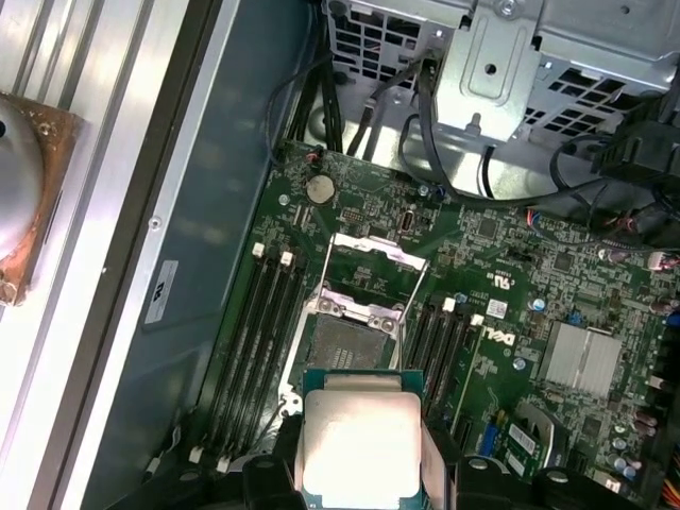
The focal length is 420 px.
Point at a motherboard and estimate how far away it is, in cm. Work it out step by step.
Position in the image: (532, 335)
Endpoints: (231, 292), (645, 409)
Size in the image = √((645 − 231)² + (409 − 292)²) = 430 px
Physical size ≈ 30.6 cm
Distance = focal length × physical size / size in the image = 420 × 30.6 / 430 = 29.9 cm
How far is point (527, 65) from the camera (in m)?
0.22
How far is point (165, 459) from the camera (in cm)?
27.3
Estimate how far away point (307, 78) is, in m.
0.33
